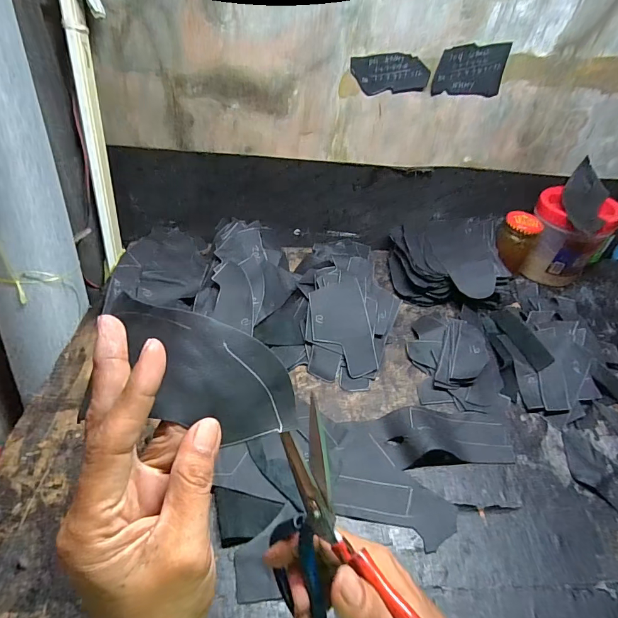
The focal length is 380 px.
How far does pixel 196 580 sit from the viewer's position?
16.1 cm

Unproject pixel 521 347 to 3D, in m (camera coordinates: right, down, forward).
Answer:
(0.304, 0.054, 0.541)

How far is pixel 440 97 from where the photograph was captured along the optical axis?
0.61 meters

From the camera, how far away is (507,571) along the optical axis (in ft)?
1.18

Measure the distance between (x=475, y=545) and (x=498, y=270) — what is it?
15.66 inches

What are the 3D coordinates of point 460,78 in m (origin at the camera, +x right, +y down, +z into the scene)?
(0.235, -0.356, 0.584)

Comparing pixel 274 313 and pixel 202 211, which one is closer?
pixel 274 313

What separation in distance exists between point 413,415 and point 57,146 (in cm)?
63.1

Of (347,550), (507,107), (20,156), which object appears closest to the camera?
(347,550)

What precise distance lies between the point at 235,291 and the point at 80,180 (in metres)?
0.32

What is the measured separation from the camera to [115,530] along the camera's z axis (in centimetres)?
15.5

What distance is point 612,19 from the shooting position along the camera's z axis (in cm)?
52.6

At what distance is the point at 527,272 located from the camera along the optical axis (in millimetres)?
695

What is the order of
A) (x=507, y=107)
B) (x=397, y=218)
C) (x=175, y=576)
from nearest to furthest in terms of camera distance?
(x=175, y=576), (x=507, y=107), (x=397, y=218)

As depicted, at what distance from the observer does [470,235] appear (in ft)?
2.16

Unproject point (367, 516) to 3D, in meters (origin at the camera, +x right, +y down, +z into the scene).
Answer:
(0.060, 0.212, 0.387)

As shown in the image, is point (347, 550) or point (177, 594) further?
point (347, 550)

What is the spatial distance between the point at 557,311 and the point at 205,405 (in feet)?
1.92

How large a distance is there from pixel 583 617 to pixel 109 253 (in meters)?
0.77

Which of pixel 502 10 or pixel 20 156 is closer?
pixel 20 156

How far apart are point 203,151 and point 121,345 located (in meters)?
0.58

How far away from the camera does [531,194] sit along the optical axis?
699mm

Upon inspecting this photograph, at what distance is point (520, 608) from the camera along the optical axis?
1.115 feet
